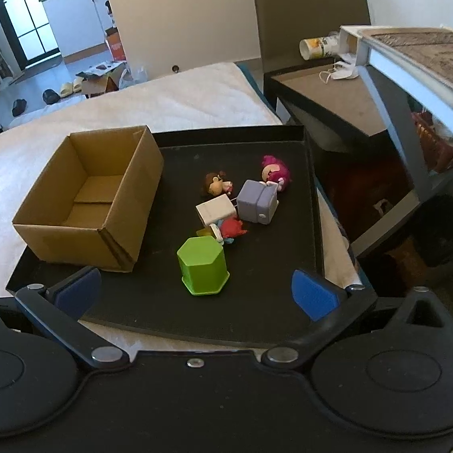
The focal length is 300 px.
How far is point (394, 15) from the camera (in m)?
0.62
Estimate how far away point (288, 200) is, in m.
0.41
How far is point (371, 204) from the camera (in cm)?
66.6
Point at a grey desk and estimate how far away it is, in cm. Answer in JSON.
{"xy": [427, 65], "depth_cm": 19.9}
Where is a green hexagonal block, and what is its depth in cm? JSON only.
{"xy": [202, 265], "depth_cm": 30.6}
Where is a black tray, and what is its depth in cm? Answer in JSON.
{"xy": [267, 317], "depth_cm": 30.7}
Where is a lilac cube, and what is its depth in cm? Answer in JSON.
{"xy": [257, 201], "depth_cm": 37.0}
